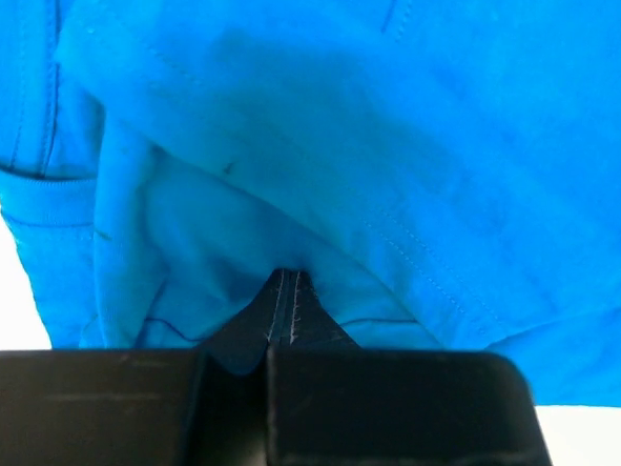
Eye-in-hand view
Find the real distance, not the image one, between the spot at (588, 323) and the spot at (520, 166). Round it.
7cm
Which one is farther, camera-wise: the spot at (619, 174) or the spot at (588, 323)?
the spot at (588, 323)
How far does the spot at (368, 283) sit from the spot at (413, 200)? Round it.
3cm
